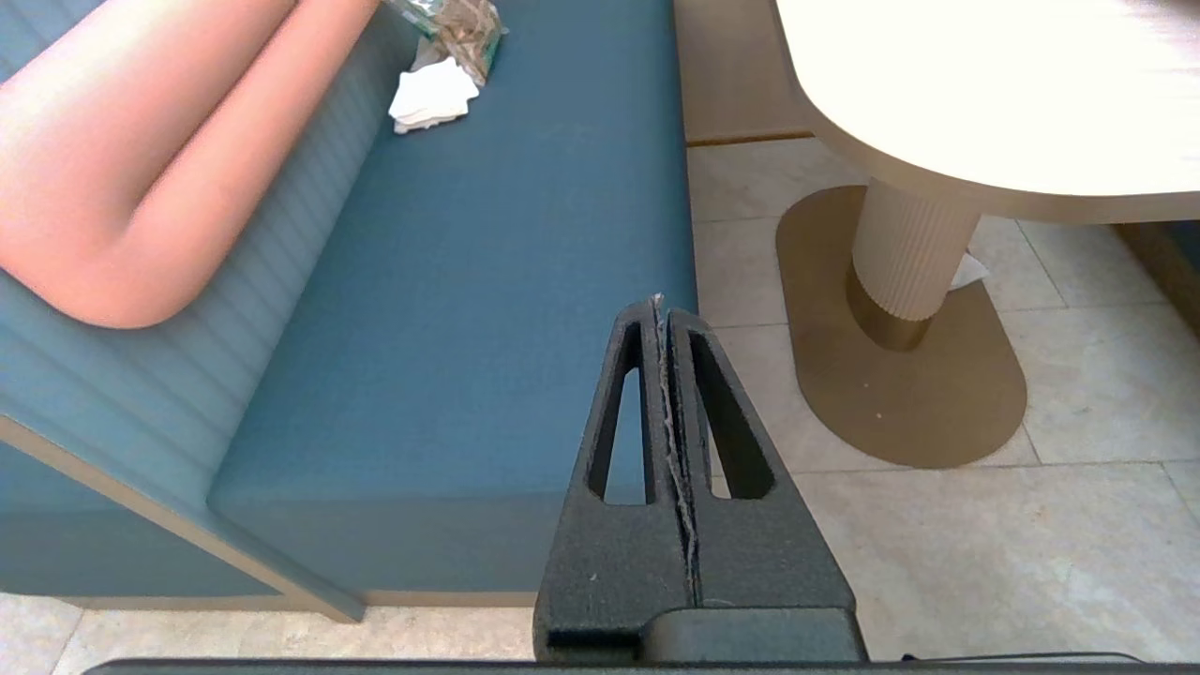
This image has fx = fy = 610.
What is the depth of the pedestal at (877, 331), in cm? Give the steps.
Real size ≈ 43.0 cm
Endpoints: (794, 355), (990, 300)
Size in pixels = √((990 − 794)² + (355 − 300)²) = 204 px
Depth = focal length × real size ÷ size in pixels = 610 × 43.0 ÷ 204 = 128.6 cm
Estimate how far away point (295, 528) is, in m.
0.717
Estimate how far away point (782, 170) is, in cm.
161.1
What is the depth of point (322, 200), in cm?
89.7
